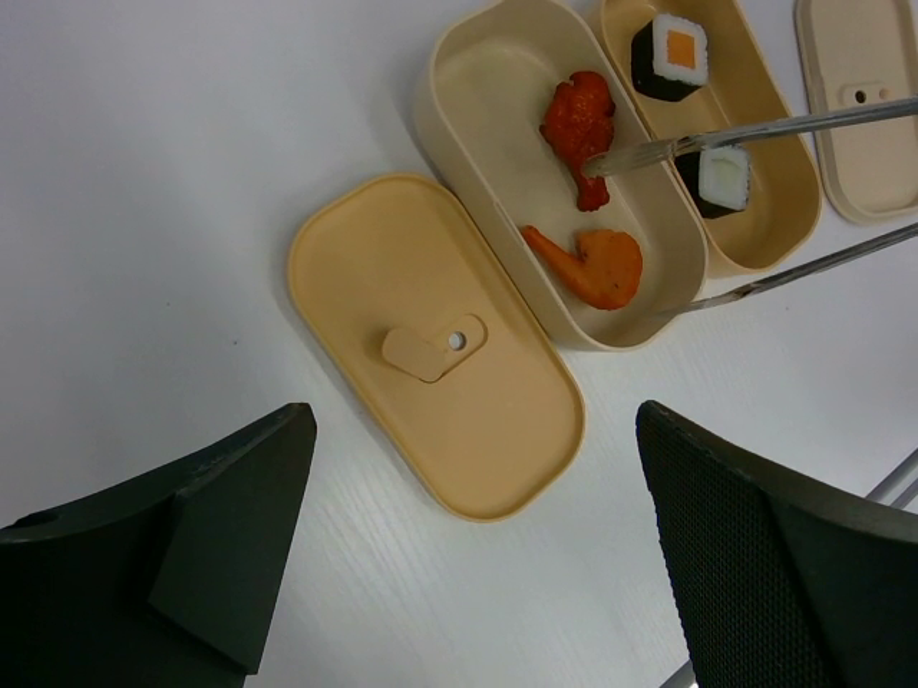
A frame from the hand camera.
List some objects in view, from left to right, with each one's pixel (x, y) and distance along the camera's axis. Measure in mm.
- beige plastic lid: [395, 278]; 288 mm
- orange toy shrimp: [606, 273]; 307 mm
- toy sushi roll: [669, 55]; 328 mm
- toy sushi roll: [717, 181]; 336 mm
- beige plastic lid: [854, 52]; 412 mm

